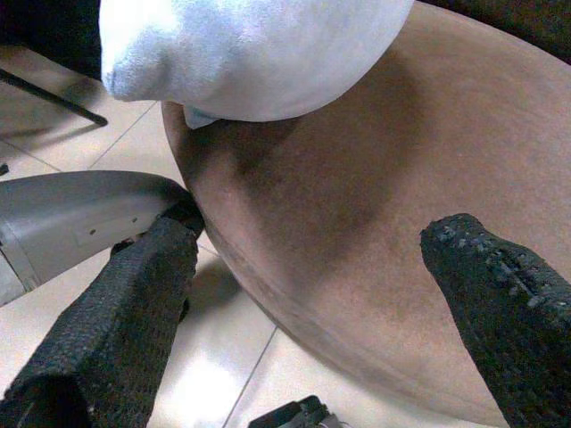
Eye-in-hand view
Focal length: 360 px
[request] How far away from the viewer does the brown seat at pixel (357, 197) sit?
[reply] That's 0.352 m.
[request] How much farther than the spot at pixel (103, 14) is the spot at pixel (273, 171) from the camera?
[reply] Looks like 0.230 m.
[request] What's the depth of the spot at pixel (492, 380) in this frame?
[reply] It's about 0.075 m away.
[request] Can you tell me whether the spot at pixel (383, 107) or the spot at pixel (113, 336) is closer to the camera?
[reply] Should be the spot at pixel (113, 336).
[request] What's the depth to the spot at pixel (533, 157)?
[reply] 0.377 m from the camera.
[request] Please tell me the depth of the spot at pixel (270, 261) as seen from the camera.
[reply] About 0.346 m from the camera.
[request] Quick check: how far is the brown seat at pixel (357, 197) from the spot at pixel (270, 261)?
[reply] I'd say 0.104 m.
